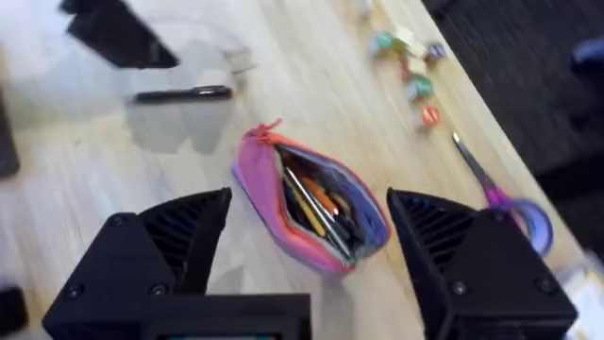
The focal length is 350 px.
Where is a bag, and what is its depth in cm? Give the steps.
Location: (296, 183)
Edges: (243, 136), (364, 257)
Apparent size = sqrt((364 - 243)^2 + (257 - 136)^2) = 171 px
Physical size ≈ 22.0 cm
Depth = focal length * physical size / apparent size = 350 * 22.0 / 171 = 45.0 cm
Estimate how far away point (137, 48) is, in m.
0.293
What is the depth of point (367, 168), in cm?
52.5
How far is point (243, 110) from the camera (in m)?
0.512
